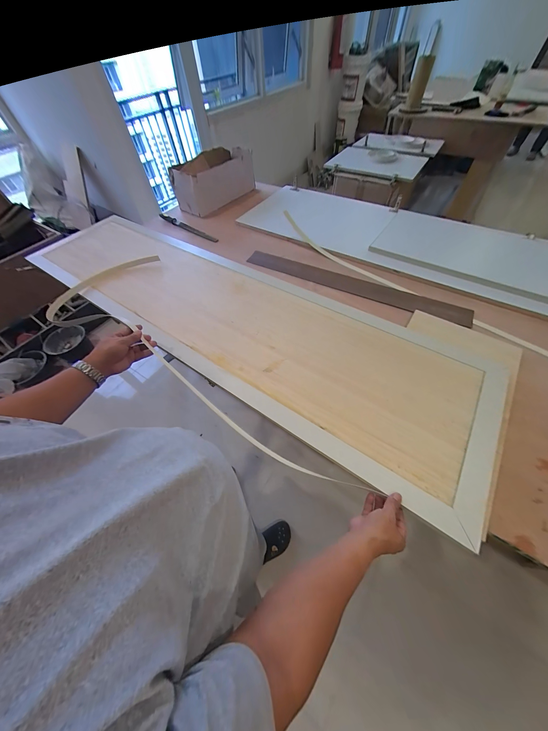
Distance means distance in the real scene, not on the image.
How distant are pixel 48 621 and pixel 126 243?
4.615ft

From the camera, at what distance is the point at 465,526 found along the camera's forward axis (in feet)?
1.418

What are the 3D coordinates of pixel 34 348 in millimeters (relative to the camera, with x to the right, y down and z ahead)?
(-1660, -119, 1599)

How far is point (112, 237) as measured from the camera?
1164mm

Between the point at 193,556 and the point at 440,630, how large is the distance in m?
1.418

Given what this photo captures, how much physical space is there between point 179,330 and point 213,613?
685 millimetres

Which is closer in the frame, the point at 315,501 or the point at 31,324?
the point at 315,501

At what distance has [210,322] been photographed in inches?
30.64

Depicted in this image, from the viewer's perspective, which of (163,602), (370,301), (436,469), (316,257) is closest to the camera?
(163,602)

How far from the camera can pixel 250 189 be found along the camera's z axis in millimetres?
1312

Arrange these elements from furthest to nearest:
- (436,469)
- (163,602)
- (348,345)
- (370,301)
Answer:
(370,301), (348,345), (436,469), (163,602)

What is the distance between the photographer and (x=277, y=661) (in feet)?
0.799

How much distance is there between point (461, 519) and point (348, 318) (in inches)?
21.44

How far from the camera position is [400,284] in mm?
859

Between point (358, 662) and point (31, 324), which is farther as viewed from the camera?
point (31, 324)

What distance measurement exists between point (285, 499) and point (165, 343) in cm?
93.7

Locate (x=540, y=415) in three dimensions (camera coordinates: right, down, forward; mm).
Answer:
(660, 123, 571)

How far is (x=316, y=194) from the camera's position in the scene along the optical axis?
1.222 metres

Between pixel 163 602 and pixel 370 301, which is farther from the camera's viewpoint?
pixel 370 301

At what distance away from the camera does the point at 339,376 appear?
0.627 metres

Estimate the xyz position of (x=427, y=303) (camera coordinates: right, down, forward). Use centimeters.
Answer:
(52.7, -21.3, 79.2)

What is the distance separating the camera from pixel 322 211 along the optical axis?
1262 millimetres

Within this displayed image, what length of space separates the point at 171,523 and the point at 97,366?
39.7 centimetres
